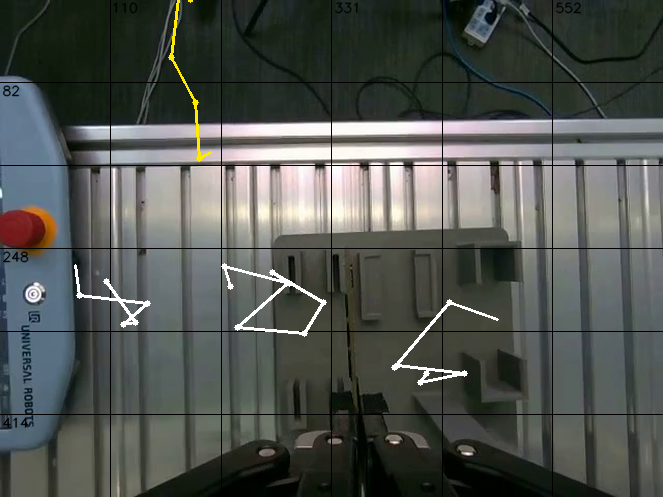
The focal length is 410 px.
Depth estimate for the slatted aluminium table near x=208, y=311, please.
about 360 mm
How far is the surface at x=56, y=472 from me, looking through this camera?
about 356 mm
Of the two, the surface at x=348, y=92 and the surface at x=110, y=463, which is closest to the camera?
the surface at x=110, y=463
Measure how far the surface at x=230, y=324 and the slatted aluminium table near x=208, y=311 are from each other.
about 22 mm
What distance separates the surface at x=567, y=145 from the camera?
about 374 mm
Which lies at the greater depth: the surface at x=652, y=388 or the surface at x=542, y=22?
the surface at x=542, y=22
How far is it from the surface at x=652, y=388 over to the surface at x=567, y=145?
about 235 mm
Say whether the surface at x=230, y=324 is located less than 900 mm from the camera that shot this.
yep
